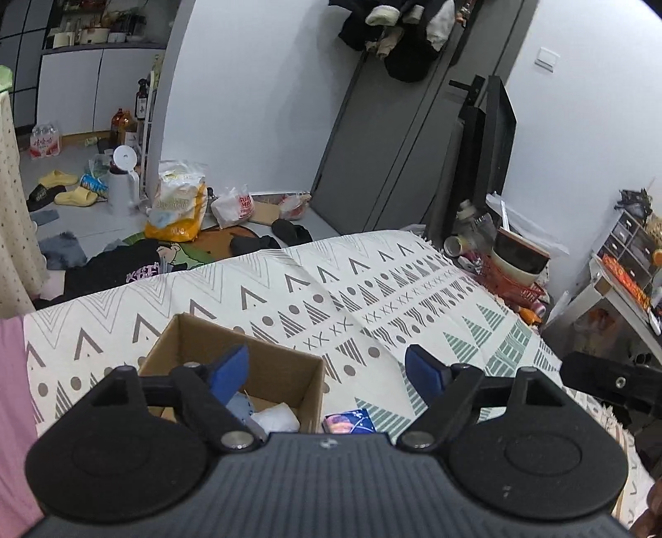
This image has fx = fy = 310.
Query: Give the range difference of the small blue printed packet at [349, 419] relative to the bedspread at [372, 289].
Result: -23.9 cm.
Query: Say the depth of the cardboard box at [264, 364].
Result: 28.9 cm.
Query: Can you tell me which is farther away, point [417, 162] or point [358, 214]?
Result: Point [358, 214].
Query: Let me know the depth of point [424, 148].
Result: 123.1 cm.
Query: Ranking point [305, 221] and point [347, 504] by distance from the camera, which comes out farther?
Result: Point [305, 221].
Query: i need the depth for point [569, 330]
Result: 82.1 cm.
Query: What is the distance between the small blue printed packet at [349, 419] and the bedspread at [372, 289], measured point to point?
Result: 28.0 cm.
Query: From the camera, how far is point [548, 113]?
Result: 79.2 cm.
